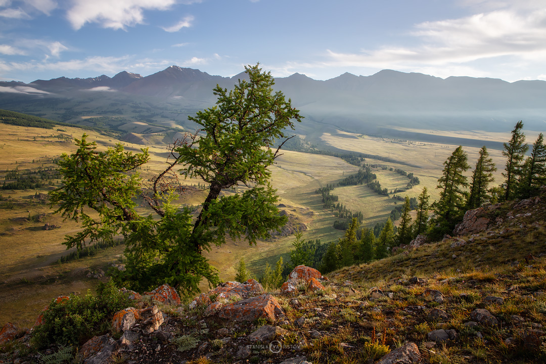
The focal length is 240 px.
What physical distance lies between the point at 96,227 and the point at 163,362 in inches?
407

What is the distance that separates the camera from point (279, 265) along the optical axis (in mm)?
57062

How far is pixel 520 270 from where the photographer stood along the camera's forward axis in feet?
37.2

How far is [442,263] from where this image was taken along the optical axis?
18.0 metres

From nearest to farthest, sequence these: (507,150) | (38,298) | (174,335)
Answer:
(174,335) → (507,150) → (38,298)

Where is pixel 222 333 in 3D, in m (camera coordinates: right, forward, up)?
(-1.66, 7.95, -4.98)

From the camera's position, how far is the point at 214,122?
46.4ft

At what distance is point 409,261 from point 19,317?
84020mm

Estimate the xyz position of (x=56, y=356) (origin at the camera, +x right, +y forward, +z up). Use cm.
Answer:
(-636, 713, -514)

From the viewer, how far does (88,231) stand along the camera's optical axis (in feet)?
44.4

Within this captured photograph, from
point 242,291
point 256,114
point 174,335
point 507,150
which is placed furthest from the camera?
point 507,150

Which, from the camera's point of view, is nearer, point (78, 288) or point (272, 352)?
point (272, 352)

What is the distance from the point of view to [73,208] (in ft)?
45.4

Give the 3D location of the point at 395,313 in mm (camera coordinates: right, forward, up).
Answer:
(4219, 8344, -4514)

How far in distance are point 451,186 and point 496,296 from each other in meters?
36.1

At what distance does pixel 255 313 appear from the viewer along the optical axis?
8594mm

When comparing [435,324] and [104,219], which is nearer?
[435,324]

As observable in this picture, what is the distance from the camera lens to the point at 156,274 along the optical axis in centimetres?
1591

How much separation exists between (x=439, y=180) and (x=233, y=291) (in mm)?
40273

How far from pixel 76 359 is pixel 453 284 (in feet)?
46.5

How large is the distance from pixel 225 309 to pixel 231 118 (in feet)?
35.5

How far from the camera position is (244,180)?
14.8 metres

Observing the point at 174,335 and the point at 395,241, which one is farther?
the point at 395,241
